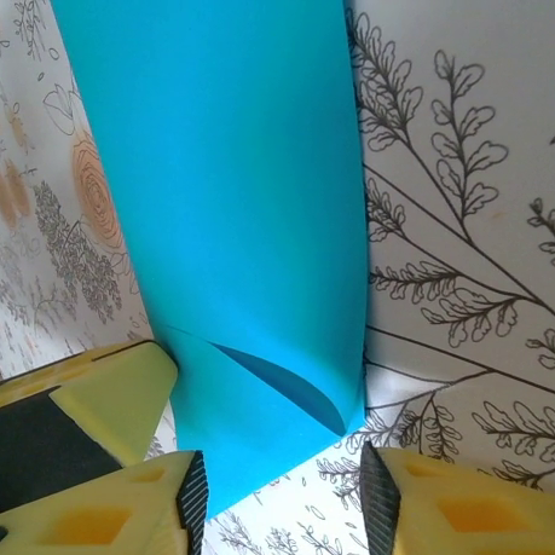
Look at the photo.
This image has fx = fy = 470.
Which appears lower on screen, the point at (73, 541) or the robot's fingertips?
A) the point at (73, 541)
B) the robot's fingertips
A)
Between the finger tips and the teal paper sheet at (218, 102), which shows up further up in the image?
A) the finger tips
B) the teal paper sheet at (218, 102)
B)
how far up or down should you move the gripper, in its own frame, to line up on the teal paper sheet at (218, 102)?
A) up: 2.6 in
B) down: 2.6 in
A)
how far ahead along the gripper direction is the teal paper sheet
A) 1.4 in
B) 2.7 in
A)
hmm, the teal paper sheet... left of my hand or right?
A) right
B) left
B)
